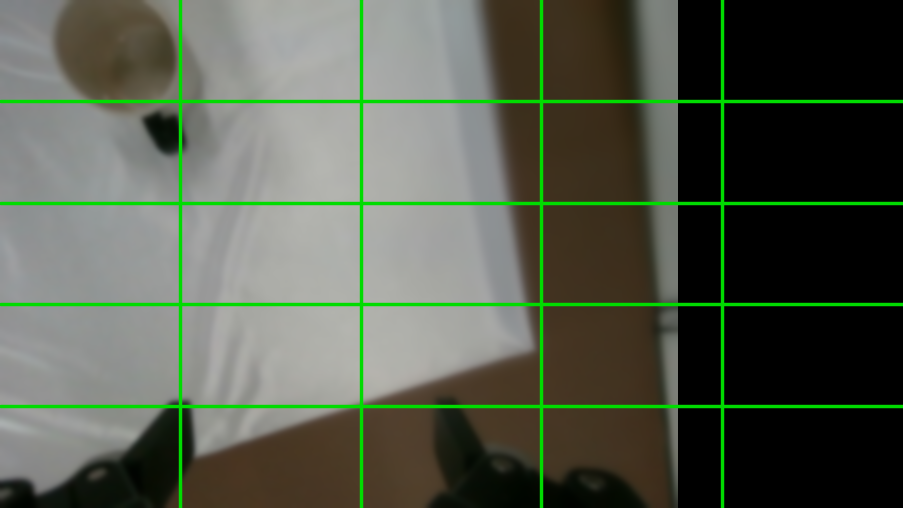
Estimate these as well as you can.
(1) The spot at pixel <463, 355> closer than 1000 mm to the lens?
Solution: yes
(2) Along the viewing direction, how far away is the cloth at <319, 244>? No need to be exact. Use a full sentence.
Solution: Seen from the camera, the cloth at <319, 244> lies at a depth of 454 mm.
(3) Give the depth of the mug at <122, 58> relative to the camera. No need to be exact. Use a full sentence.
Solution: The range from the camera to the mug at <122, 58> is 382 mm.
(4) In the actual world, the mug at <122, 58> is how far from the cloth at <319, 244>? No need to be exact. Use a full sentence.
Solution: The distance from the mug at <122, 58> to the cloth at <319, 244> is 261 mm.
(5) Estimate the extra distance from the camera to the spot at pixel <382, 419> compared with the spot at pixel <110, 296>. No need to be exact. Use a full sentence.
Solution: Along the depth axis, the spot at pixel <382, 419> lies beyond the spot at pixel <110, 296> by 78 mm.
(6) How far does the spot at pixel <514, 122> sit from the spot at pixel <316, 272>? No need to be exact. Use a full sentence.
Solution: From the spot at pixel <316, 272> to the spot at pixel <514, 122> it is 276 mm.
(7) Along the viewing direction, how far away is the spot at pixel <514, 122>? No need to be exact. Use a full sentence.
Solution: In this image, the depth of the spot at pixel <514, 122> is roughly 450 mm.
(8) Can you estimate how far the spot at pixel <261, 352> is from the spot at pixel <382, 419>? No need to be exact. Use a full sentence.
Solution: The Euclidean distance from the spot at pixel <382, 419> to the spot at pixel <261, 352> measures 178 mm.
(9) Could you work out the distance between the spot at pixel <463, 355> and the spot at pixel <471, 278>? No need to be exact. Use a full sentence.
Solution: The direct distance between the spot at pixel <463, 355> and the spot at pixel <471, 278> works out to 100 mm.
